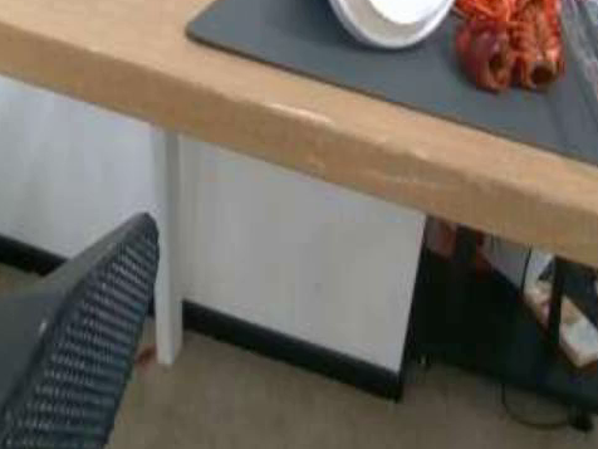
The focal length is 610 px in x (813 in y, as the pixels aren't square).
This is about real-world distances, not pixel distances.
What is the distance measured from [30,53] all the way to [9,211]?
1047mm

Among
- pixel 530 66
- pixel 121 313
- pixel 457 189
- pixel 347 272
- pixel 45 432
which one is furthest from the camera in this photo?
pixel 347 272

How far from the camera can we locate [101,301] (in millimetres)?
109

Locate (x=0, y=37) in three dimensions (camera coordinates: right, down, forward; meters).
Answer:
(-0.140, -0.066, 0.296)

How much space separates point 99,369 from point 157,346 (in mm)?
1085

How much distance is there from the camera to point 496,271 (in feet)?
4.32

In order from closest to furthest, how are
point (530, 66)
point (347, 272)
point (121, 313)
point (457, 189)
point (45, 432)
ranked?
1. point (45, 432)
2. point (121, 313)
3. point (457, 189)
4. point (530, 66)
5. point (347, 272)

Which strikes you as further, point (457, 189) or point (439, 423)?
point (439, 423)

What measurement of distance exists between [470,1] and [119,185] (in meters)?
0.93

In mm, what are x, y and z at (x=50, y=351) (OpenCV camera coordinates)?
(-37, 14, 96)

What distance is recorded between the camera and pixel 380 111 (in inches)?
10.99

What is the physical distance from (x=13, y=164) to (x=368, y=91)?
107.2 centimetres

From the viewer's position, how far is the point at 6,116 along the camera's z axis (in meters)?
1.16

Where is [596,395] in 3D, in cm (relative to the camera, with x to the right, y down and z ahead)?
(56.5, 24.4, 112.5)

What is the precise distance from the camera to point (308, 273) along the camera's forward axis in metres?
1.11

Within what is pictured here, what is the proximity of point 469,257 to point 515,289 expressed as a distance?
0.22 meters

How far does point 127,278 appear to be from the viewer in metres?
0.12

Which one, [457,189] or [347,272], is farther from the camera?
[347,272]

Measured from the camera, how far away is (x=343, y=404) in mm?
1144

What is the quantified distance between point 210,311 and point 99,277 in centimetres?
110.5

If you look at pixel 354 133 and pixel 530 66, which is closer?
pixel 354 133

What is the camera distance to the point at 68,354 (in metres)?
0.10

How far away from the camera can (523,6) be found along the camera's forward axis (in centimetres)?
33.6
